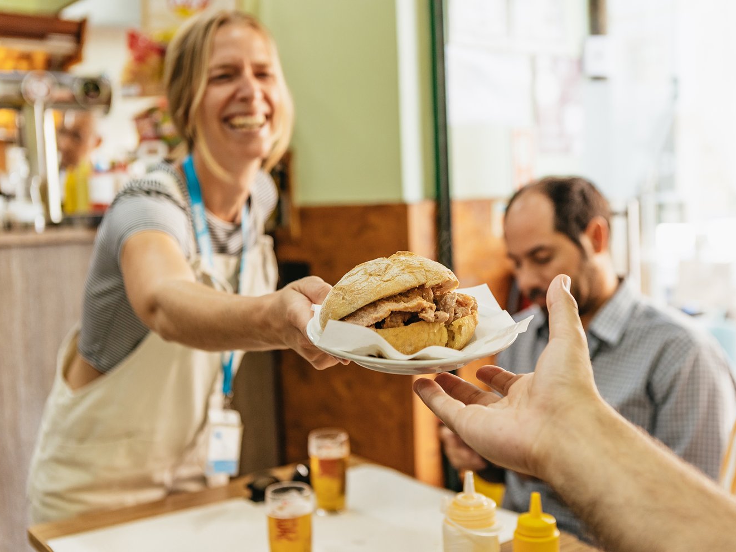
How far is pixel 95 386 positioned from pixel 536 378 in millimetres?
1083

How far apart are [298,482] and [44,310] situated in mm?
1402

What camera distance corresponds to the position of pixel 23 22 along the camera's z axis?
3888mm

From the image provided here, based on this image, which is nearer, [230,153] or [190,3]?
[230,153]

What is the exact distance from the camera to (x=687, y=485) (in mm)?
733

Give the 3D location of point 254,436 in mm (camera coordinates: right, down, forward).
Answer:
(-434, 615, 2942)

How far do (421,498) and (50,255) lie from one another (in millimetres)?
1636

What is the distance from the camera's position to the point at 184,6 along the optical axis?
117 inches

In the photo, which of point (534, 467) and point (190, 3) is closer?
point (534, 467)

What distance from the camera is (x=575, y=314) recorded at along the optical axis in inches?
34.1

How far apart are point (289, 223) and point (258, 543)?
1.72 metres

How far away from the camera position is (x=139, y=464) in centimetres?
164

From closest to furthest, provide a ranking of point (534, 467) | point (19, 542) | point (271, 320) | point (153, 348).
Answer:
1. point (534, 467)
2. point (271, 320)
3. point (153, 348)
4. point (19, 542)

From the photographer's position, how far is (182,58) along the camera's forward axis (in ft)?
5.42

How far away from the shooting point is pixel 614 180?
2714 millimetres

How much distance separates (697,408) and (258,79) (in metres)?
1.19

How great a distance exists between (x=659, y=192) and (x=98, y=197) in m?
2.04

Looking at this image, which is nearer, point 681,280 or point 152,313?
point 152,313

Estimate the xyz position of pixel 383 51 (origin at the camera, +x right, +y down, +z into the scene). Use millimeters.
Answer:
(52, -732, 2512)

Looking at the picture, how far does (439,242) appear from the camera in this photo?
2.56 meters

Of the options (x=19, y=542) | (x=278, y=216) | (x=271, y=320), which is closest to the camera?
(x=271, y=320)

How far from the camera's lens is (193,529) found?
138 cm

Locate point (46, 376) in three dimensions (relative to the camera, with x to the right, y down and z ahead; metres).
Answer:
(-1.07, 0.33, 2.54)
